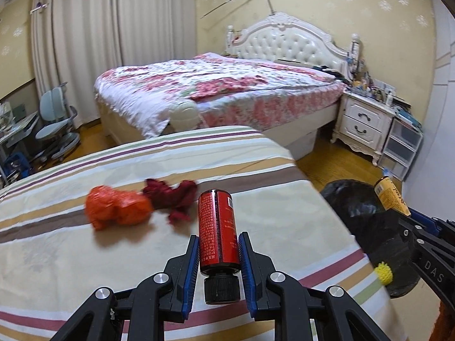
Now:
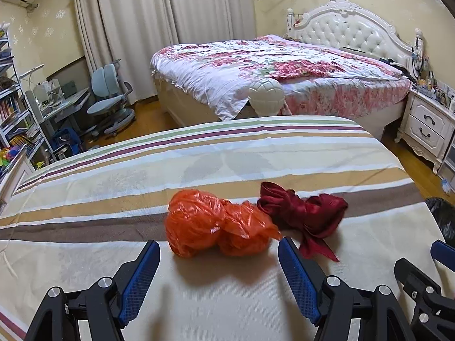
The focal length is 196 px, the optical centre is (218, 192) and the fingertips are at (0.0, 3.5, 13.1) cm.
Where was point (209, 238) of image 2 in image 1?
[107, 210]
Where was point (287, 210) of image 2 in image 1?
[158, 194]
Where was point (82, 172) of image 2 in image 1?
[36, 188]
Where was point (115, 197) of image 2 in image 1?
[60, 202]
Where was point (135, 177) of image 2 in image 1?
[73, 187]
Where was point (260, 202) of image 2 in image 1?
[142, 191]
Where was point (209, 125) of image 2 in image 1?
[127, 145]
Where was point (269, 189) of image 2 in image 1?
[149, 182]
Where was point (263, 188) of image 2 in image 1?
[147, 183]
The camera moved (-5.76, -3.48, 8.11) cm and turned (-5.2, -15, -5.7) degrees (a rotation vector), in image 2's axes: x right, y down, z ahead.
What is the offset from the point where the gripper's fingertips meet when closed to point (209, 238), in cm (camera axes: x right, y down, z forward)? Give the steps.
In image 1: (107, 210)
Lens distortion: significant, but it mostly cancels in the depth
Without the rotation = (107, 210) rotated by (5.2, 15, 5.7) degrees = (167, 184)
Parallax in y = 184 - 238 = -54 px
Pixels from centre = 184 - 192 = -8 px
Depth = (focal length * move down - pixels from centre * move ahead) / parallax = (196 * (-3.48) - (-8) * 8.11) / (-54) = (-682.08 - (-64.88)) / (-54) = -617.2 / (-54) = 11.4 cm
Right of the camera = (x - centre x) * depth / focal length = (209 - 218) * 11.4 / 196 = -0.5 cm
Down from the camera = (y - centre y) * depth / focal length = (238 - 192) * 11.4 / 196 = 2.7 cm
Offset = (right, down, depth) - fingertips = (-0.5, 2.7, 11.4) - (0.0, 3.5, 13.1) = (-0.5, -0.8, -1.7) cm
Between the fingers? maybe
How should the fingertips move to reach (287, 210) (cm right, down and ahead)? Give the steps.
In image 1: (158, 194)
Lens distortion: small
Without the rotation = (158, 194) rotated by (5.2, 15, 5.7) degrees = (212, 173)
Parallax in x = 212 - 287 = -75 px
Pixels from centre = 212 - 218 = -6 px
Depth = (focal length * move right - pixels from centre * move ahead) / parallax = (196 * (-5.76) - (-6) * 8.11) / (-75) = (-1128.96 - (-48.66)) / (-75) = -1080.3 / (-75) = 14.4 cm
Right of the camera: about 5.3 cm
Down from the camera: about 1.4 cm
Offset = (right, down, depth) - fingertips = (5.3, 1.4, 14.4) - (0.0, 3.5, 13.1) = (5.3, -2.1, 1.3) cm
Between the fingers? no
